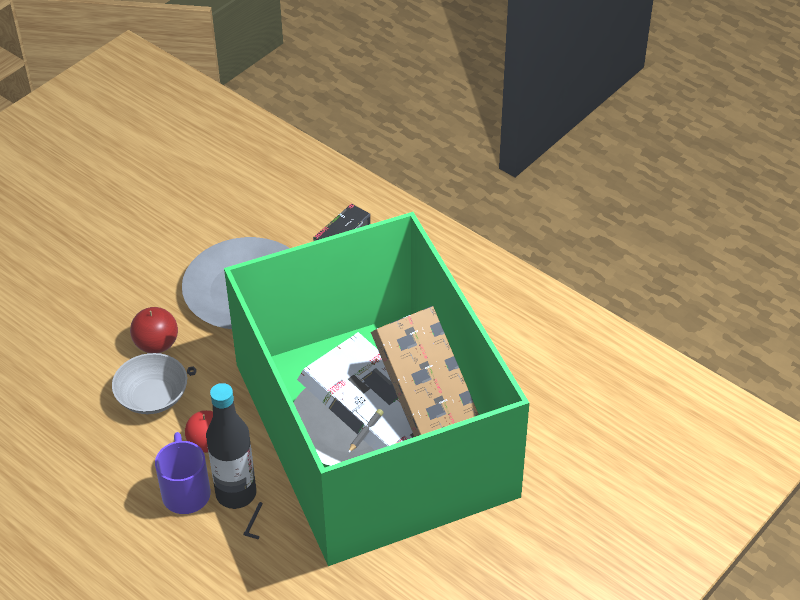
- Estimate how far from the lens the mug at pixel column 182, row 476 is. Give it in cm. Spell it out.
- Two hundred twenty-eight centimetres.
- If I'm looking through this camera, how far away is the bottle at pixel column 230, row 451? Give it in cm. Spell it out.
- Two hundred fourteen centimetres.
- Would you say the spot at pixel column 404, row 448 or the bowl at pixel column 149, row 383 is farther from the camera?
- The bowl at pixel column 149, row 383.
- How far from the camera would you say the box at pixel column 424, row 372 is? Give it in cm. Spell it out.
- Two hundred twenty-one centimetres.
